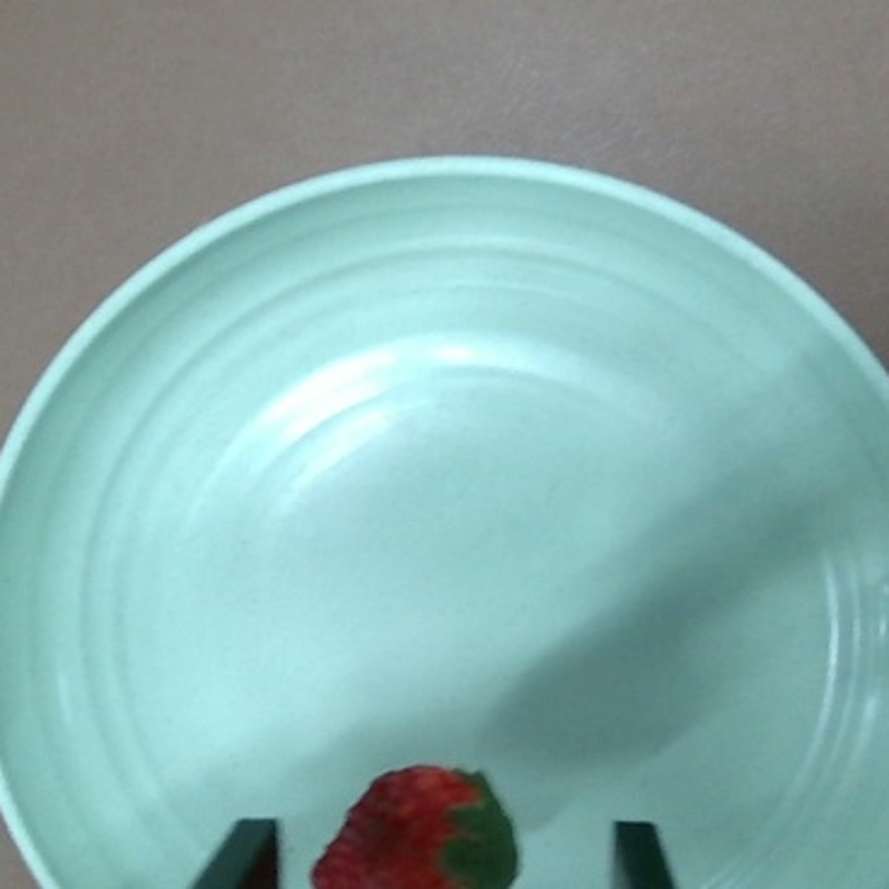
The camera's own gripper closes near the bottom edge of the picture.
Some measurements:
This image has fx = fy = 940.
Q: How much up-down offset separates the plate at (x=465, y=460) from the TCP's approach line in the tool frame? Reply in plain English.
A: You need 7.0 centimeters up.
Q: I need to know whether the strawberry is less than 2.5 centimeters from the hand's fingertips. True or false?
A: true
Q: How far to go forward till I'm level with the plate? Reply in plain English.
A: 3.9 centimeters forward.
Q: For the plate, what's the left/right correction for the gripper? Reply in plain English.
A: From here, 0.2 centimeters right.
